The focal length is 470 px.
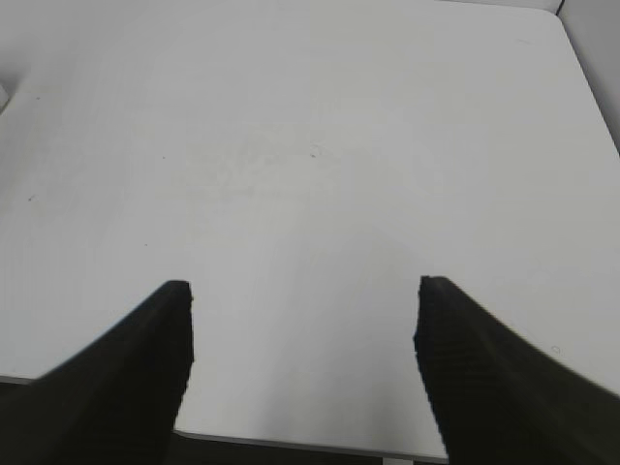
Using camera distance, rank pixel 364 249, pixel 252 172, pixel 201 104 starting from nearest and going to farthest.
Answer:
1. pixel 364 249
2. pixel 252 172
3. pixel 201 104

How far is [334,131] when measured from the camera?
48.3 cm

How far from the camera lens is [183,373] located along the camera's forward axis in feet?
0.366

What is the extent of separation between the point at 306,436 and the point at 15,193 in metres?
0.325

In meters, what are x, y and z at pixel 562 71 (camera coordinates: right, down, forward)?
(0.288, -0.165, 0.553)

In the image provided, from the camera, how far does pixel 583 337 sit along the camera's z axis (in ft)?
1.163

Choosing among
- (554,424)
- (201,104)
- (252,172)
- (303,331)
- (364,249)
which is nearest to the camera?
(554,424)

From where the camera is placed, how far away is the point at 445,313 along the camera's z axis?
0.100m

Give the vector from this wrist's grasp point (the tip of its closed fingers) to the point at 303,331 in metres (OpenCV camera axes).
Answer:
(-0.005, 0.061, 0.230)

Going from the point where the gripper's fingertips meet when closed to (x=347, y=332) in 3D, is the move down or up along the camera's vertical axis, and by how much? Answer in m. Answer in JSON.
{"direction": "down", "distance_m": 0.062}

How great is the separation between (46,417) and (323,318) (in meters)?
0.299

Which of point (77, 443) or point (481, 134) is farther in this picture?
point (481, 134)

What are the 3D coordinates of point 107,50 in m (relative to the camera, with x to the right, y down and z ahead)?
(-0.237, -0.188, 0.552)

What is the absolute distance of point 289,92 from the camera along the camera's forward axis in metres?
0.518

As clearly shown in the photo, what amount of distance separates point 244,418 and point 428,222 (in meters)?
0.219

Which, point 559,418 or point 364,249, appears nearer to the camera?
point 559,418

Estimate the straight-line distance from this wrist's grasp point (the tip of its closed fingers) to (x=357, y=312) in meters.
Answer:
0.248

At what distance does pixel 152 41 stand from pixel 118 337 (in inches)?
21.65

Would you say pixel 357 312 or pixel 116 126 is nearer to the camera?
pixel 357 312

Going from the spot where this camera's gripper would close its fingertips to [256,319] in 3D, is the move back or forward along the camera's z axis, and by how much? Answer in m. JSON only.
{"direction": "forward", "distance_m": 0.235}

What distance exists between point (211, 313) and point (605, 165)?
394 mm

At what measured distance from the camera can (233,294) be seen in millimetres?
368

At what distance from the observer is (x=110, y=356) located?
0.084 metres

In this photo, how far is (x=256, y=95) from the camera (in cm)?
51.3

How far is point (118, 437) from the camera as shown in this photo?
0.077m

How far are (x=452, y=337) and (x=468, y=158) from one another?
15.57 inches

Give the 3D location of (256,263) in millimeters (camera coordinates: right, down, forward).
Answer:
(-46, 40, 385)
